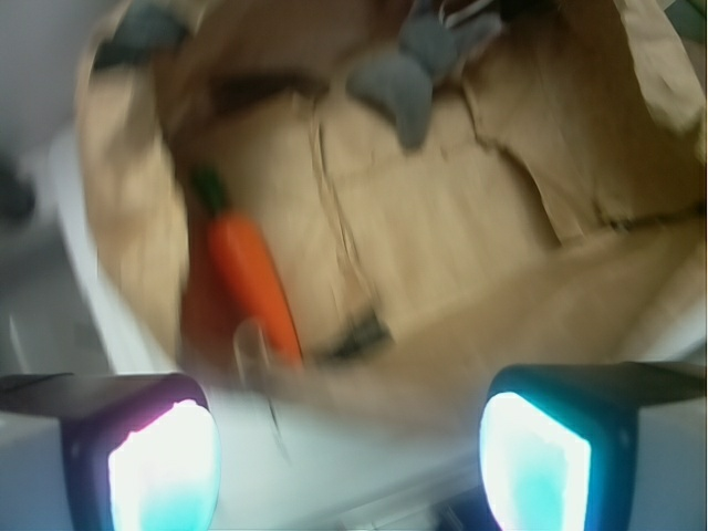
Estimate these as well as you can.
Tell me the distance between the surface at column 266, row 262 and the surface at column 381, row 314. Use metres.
0.077
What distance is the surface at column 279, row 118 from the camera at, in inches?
8.8
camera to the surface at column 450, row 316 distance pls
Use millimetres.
222
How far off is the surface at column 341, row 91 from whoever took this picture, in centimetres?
23.0
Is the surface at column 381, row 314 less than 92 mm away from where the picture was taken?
No.
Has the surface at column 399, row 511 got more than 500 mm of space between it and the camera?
No.
